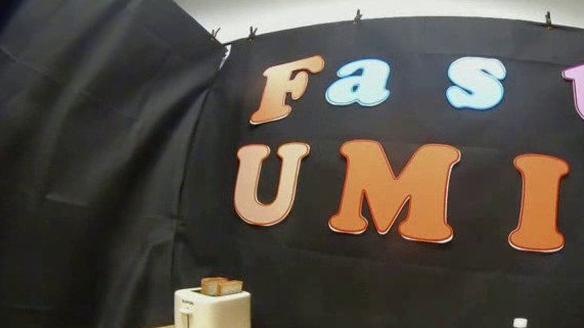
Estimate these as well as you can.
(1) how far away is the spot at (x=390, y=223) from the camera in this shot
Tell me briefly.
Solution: Estimated at 85.2 cm.
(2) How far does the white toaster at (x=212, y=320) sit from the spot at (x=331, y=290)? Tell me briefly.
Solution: I'd say 37.0 cm.
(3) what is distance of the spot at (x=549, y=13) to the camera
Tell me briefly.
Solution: Roughly 91.6 cm.
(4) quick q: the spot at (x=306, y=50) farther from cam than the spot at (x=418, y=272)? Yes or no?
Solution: yes
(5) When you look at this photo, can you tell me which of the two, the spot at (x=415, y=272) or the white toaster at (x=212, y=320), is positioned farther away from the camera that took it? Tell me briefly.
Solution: The spot at (x=415, y=272) sits farther back.
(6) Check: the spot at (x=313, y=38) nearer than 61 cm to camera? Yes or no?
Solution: no
